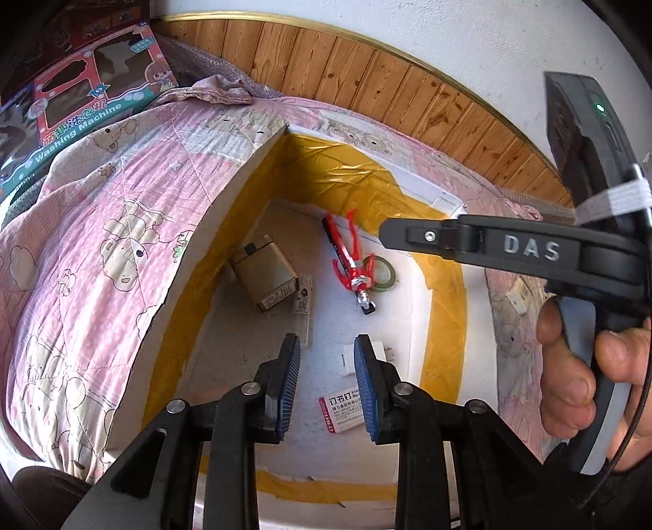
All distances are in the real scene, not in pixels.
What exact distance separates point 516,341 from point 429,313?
243 millimetres

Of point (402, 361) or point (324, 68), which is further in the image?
point (324, 68)

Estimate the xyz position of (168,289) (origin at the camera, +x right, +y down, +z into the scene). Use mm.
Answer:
(-82, 7, 112)

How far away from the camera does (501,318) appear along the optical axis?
0.357m

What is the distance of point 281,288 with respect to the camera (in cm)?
21.4

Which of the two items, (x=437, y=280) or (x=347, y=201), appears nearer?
(x=437, y=280)

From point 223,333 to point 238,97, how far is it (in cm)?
50.7

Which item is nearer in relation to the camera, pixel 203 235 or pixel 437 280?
pixel 203 235

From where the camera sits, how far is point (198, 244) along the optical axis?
0.471 ft

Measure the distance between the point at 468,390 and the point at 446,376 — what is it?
36mm

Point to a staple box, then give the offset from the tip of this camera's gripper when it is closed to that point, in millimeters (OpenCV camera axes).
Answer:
(342, 410), offset (15, 86, 73)

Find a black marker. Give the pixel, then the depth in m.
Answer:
(329,228), 0.313 m

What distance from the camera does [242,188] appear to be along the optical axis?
0.622 ft

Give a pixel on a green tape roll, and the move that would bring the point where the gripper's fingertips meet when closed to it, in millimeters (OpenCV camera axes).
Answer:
[383, 273], offset (72, -38, 178)

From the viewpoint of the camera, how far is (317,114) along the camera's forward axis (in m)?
0.508

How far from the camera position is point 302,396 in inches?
8.41

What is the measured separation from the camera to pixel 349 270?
284 millimetres

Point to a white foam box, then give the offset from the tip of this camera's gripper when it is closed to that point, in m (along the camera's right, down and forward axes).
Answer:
[228,184], offset (-0.068, -0.099, 0.027)

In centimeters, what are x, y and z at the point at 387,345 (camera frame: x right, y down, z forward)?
(6.8, 7.7, 26.7)

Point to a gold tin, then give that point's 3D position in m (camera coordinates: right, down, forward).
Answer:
(265, 273), at (-0.052, -0.002, 0.212)

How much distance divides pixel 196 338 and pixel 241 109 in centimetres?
49.2

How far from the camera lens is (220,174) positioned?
1.065ft
